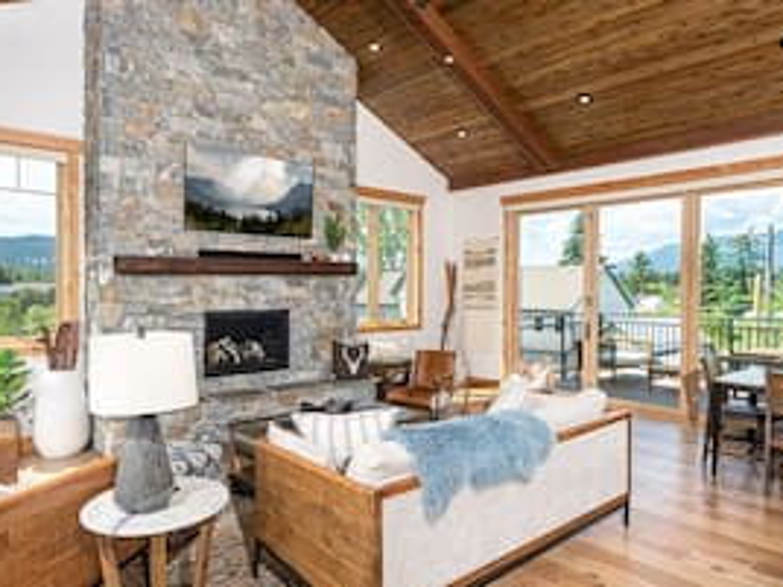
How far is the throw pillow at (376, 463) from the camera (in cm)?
233.2
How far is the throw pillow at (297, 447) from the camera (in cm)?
266.3
